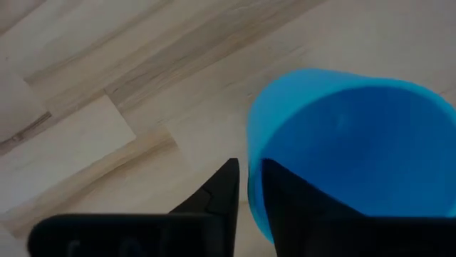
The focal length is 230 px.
range to the blue mug @ (357, 130) from gripper tips - 0.090 metres
